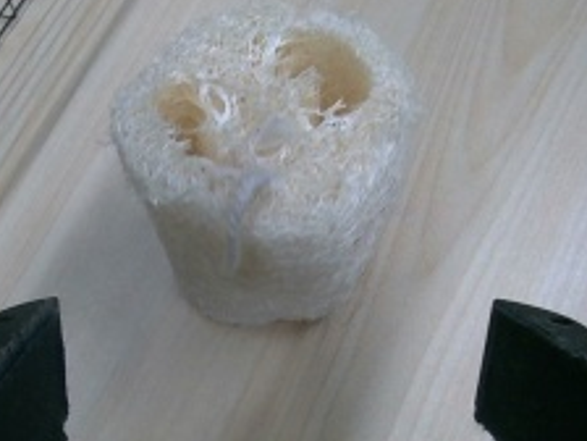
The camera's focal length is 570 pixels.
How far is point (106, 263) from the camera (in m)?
0.190
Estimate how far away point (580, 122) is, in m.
0.196
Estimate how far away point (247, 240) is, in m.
0.104
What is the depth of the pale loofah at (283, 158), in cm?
11.4
